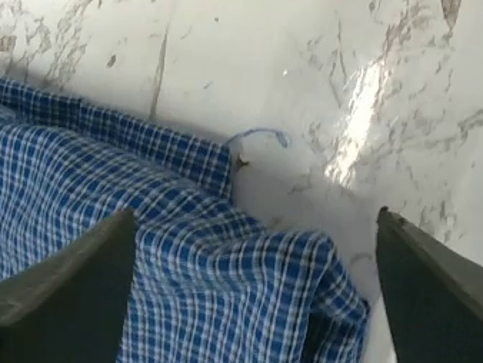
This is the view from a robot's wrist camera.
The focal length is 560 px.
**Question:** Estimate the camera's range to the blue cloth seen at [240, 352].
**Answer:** 18.2 cm.

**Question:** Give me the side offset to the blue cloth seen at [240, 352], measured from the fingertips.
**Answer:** 0.5 cm to the left.

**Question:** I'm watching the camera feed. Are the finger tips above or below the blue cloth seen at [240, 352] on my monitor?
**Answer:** Above.

